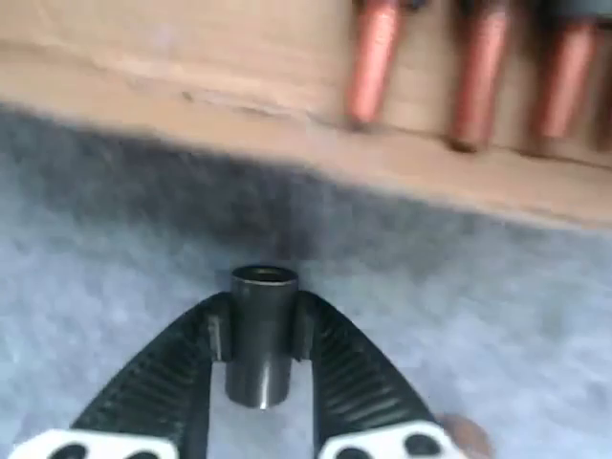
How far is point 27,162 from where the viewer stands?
4.86 inches

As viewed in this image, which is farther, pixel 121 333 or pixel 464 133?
pixel 121 333

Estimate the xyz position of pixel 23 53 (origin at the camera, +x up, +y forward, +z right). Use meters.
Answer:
(0.047, 0.114, -0.077)

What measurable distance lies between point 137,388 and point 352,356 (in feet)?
0.151

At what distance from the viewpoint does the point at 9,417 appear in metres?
0.149

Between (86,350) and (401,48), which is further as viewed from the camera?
(86,350)

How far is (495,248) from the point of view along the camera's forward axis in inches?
4.76

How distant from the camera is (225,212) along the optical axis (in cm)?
12.4

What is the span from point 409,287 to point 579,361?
5.5cm

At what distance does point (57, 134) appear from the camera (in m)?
0.121

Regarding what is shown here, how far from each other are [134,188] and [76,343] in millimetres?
56

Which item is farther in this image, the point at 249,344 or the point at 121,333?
the point at 121,333

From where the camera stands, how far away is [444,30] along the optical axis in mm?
108

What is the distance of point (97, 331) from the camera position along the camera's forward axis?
5.41 inches

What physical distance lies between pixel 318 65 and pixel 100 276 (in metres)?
0.090

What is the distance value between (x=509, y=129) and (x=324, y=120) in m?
0.048

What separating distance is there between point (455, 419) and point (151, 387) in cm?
9.3

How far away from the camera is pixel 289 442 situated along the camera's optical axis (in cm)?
14.3

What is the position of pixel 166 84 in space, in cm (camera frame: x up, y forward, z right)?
(3.9, 11.6, -3.9)

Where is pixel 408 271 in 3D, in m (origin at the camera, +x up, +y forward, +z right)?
(-0.012, 0.125, 0.027)

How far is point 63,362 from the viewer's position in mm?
141
